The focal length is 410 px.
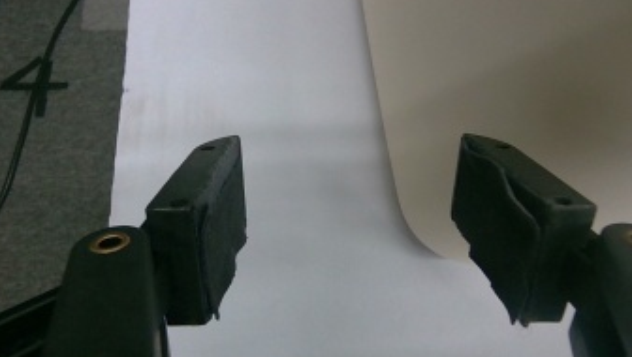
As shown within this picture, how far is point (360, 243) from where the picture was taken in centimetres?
19.3

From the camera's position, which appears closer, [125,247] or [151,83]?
[125,247]

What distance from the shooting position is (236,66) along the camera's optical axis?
0.220m

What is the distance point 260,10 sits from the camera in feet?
0.771

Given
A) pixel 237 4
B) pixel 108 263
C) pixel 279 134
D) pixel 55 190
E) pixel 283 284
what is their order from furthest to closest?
pixel 55 190
pixel 237 4
pixel 279 134
pixel 283 284
pixel 108 263

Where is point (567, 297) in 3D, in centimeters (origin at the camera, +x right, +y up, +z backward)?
(4.9, -2.3, -7.9)

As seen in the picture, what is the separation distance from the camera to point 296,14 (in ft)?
0.777

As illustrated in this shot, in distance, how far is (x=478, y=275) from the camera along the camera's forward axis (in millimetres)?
194

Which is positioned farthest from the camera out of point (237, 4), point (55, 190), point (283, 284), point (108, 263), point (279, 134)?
point (55, 190)

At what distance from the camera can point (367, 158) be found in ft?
0.686

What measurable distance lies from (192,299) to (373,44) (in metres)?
0.184

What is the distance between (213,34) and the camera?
225 millimetres

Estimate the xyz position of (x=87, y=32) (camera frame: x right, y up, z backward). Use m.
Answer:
(-0.536, 0.342, -0.962)

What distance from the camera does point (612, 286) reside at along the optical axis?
0.211ft

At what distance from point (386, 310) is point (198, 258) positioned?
0.127 metres

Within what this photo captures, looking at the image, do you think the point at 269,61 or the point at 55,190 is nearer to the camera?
the point at 269,61

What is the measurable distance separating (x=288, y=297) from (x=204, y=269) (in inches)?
4.25

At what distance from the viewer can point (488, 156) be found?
9.4cm

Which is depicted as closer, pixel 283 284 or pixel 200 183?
pixel 200 183

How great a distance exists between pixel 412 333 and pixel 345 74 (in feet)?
0.451

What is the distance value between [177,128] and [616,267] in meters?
0.186

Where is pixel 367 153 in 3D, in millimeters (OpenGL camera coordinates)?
(27, 13, -210)

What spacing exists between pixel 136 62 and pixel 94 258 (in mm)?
171
